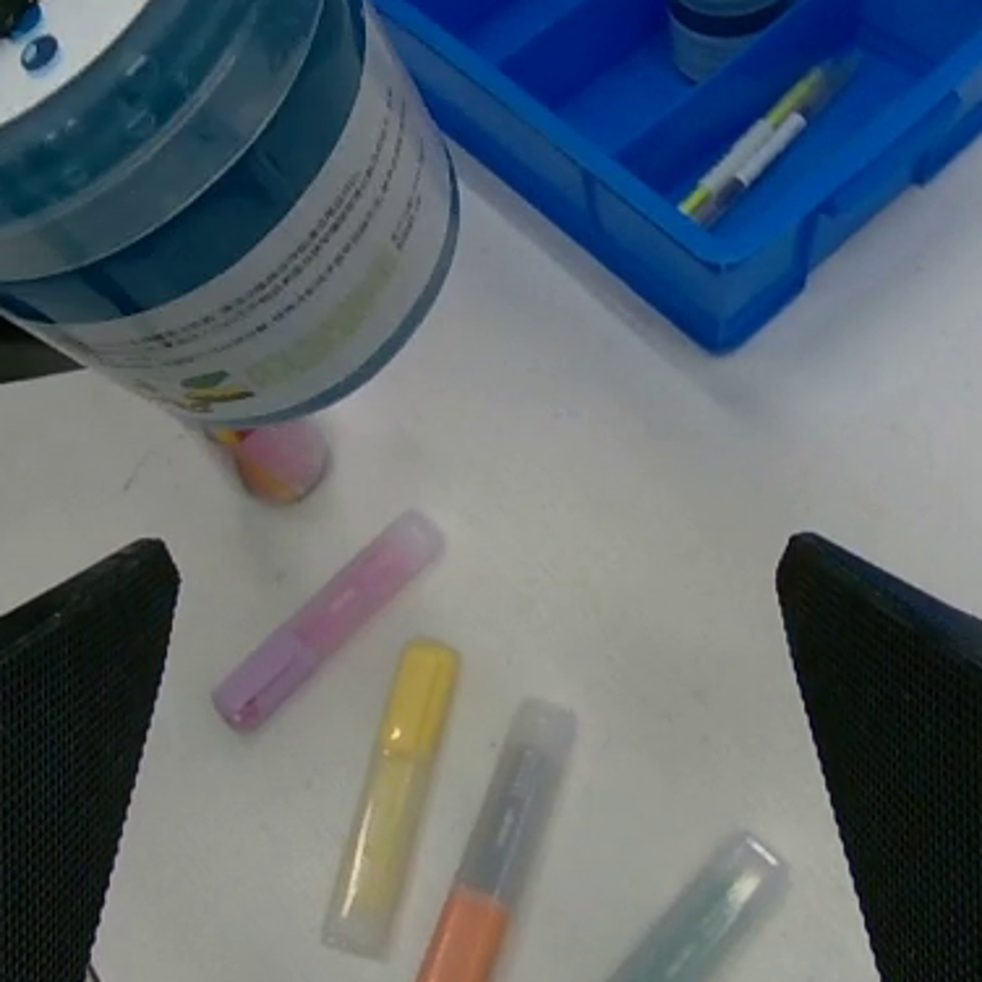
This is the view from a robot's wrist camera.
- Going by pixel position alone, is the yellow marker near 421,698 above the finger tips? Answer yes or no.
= No
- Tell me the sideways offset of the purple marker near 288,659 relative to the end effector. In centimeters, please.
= 8.0 to the left
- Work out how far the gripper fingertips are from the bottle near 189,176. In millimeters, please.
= 68
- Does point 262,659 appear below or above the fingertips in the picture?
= Below
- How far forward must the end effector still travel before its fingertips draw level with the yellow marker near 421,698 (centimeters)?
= 9.2
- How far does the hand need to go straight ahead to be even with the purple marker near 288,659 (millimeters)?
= 112
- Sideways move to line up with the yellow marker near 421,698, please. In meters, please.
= 0.024 to the left
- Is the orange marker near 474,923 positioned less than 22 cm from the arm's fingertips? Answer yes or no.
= No
